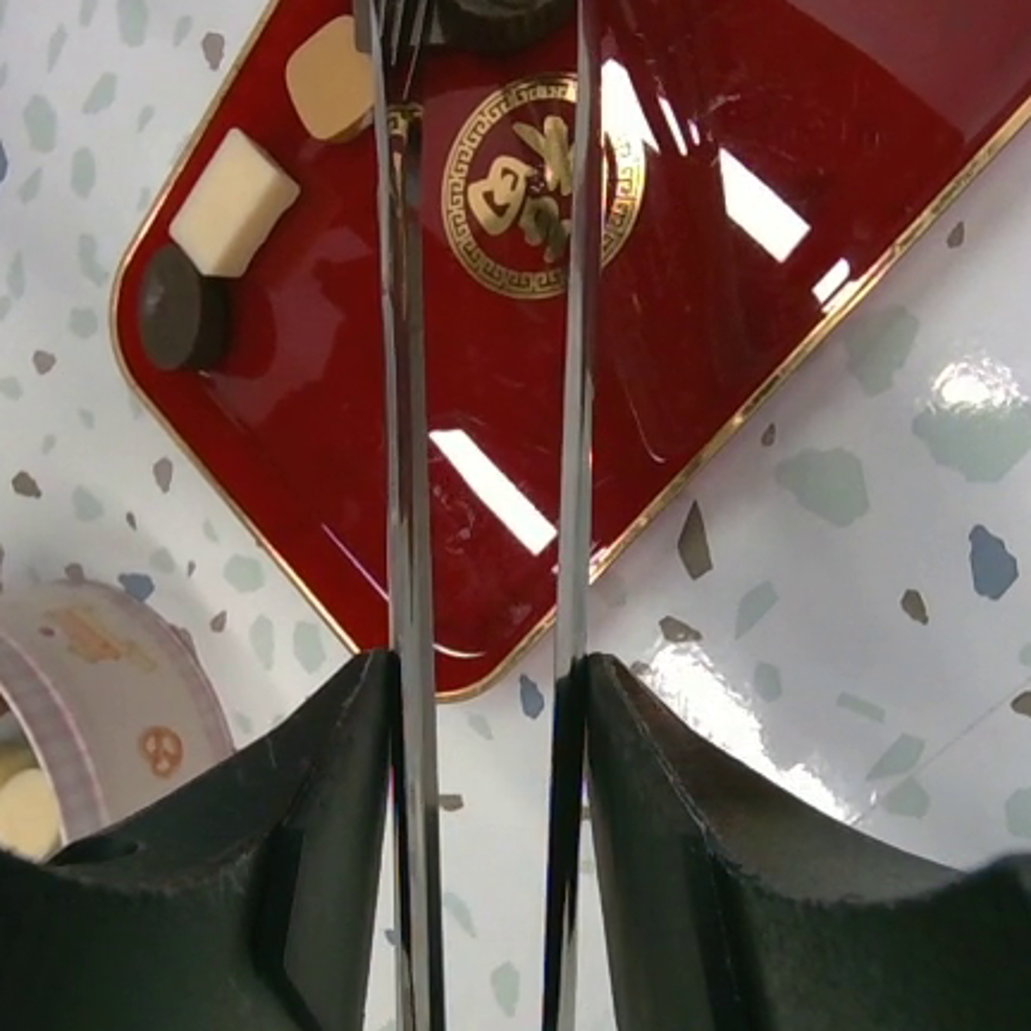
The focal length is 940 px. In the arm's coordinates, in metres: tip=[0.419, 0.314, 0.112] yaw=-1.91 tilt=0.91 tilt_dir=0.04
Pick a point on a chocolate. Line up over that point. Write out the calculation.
Chocolate: at (182, 304)
Spot straight below the gripper: (655, 617)
Error right in the picture ≈ -0.133 m
Error up in the picture ≈ 0.086 m
Picture right, in the arm's axes = (cos(yaw), sin(yaw)) = (cos(-1.91), sin(-1.91)) = (-0.333, -0.943)
Picture up, in the arm's axes = (-sin(yaw), cos(yaw)) = (0.943, -0.333)
Move = error right · picture right + error up · picture up = -0.133 · (-0.333, -0.943) + 0.086 · (0.943, -0.333) = (0.125, 0.097) m
Target = tip + move = (0.419, 0.314) + (0.125, 0.097) = (0.544, 0.411) m
Length of the move = √(0.125² + 0.097²) = 0.158 m
Lined up before moving (within 0.02 m)? 0.158 ≥ 0.02, so no
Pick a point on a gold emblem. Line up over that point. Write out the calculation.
Gold emblem: at (507, 204)
Spot straight below the gripper: (655, 617)
Error right in the picture ≈ -0.038 m
Error up in the picture ≈ 0.105 m
Picture right, in the arm's axes = (cos(yaw), sin(yaw)) = (cos(-1.91), sin(-1.91)) = (-0.333, -0.943)
Picture up, in the arm's axes = (-sin(yaw), cos(yaw)) = (0.943, -0.333)
Move = error right · picture right + error up · picture up = -0.038 · (-0.333, -0.943) + 0.105 · (0.943, -0.333) = (0.112, 0.001) m
Target = tip + move = (0.419, 0.314) + (0.112, 0.001) = (0.531, 0.315) m
Length of the move = √(0.112² + 0.001²) = 0.112 m
Lined up before moving (within 0.02 m)? 0.112 ≥ 0.02, so no
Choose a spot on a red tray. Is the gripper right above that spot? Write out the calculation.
Red tray: at (798, 120)
Spot straight below the gripper: (655, 617)
Error right in the picture ≈ 0.034 m
Error up in the picture ≈ 0.115 m
Picture right, in the arm's axes = (cos(yaw), sin(yaw)) = (cos(-1.91), sin(-1.91)) = (-0.333, -0.943)
Picture up, in the arm's axes = (-sin(yaw), cos(yaw)) = (0.943, -0.333)
Move = error right · picture right + error up · picture up = 0.034 · (-0.333, -0.943) + 0.115 · (0.943, -0.333) = (0.097, -0.070) m
Target = tip + move = (0.419, 0.314) + (0.097, -0.070) = (0.516, 0.244) m
Length of the move = √(0.097² + (-0.070)²) = 0.120 m
Lined up (within 0.02 m)? 0.120 ≥ 0.02, so no
